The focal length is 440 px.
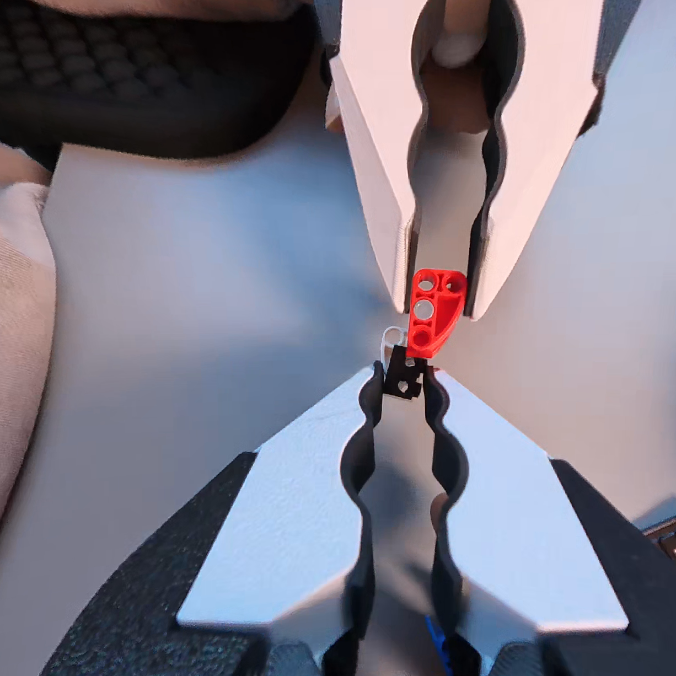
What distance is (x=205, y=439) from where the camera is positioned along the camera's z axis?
18.4 centimetres

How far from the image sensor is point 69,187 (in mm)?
258

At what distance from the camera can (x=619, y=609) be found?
0.05 m

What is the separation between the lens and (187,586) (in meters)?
0.07

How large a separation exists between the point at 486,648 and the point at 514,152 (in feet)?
0.37

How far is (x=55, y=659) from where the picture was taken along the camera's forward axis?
6.0cm

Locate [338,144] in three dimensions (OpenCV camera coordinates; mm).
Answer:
(5, -91, 241)

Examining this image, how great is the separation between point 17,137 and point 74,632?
0.29 meters

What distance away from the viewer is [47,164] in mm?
291

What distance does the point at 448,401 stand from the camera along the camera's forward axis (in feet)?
0.36

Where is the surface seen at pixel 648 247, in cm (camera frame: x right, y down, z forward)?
(13.8, -3.8, 18.3)

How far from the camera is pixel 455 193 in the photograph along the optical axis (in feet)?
0.70

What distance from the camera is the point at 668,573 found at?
0.06 m

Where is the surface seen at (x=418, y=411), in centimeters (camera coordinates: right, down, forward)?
(3.4, 3.1, 17.1)
